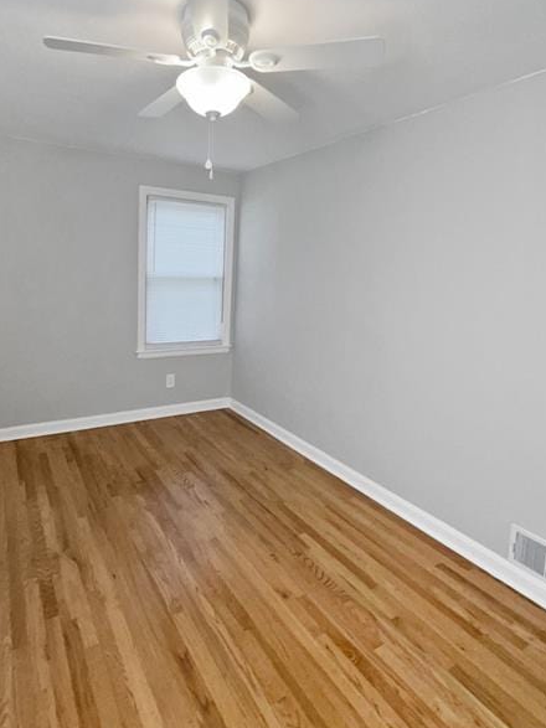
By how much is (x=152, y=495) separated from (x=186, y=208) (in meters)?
2.67

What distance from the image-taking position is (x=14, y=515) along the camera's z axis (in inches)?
105

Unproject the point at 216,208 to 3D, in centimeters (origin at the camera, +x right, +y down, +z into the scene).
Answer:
(-55, -151, 439)

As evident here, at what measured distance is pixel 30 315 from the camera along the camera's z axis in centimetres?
372

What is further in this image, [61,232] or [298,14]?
[61,232]

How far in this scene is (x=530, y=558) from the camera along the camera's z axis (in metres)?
2.15

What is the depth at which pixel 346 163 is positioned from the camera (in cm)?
311

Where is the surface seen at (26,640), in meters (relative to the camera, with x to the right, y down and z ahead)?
(-0.97, 1.09, 1.79)

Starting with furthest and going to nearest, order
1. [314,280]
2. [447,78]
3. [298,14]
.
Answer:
[314,280] → [447,78] → [298,14]

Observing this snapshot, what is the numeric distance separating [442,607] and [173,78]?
2850 millimetres

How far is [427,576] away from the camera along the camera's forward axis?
2271mm

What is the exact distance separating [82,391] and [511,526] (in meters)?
3.44

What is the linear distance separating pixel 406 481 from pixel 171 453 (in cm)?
183

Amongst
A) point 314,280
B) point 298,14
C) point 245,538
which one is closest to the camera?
point 298,14

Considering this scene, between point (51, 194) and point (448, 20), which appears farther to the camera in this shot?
point (51, 194)

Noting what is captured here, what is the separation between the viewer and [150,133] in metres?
3.21

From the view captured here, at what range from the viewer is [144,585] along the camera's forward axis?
2120mm

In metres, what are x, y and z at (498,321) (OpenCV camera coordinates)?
(1.12, -0.21, 2.24)

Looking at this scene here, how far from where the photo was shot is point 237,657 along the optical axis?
1.75m

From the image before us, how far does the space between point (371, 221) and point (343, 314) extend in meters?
0.66

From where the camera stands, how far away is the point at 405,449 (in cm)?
280

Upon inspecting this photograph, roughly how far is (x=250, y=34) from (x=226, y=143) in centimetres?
165

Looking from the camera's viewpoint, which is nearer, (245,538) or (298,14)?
(298,14)
